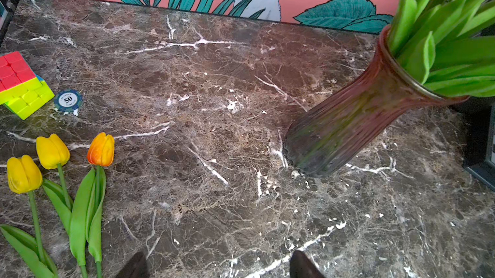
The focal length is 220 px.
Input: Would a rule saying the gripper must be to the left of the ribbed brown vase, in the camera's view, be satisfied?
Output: yes
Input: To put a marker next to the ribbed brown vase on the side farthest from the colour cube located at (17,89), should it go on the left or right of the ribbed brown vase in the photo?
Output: right
